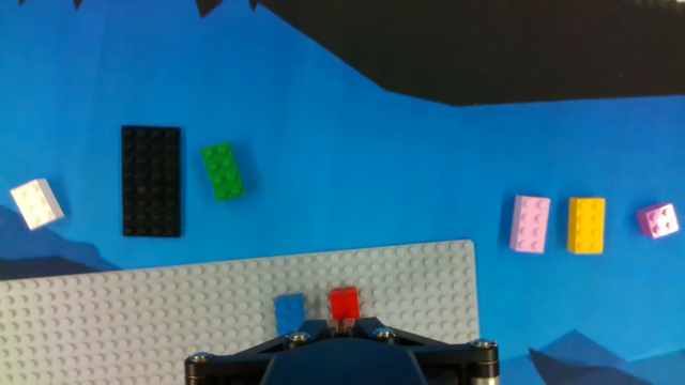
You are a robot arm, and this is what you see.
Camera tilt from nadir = 5°
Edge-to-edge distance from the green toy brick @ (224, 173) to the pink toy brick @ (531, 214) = 6.1 inches
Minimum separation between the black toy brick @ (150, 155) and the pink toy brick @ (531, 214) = 7.5 inches
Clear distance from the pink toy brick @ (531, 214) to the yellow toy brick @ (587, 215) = 0.6 inches
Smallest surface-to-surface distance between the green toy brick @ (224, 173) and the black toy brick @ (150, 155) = 0.6 inches
